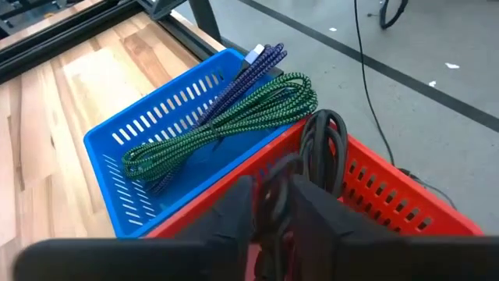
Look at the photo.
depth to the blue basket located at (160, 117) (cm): 24
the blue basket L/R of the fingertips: left
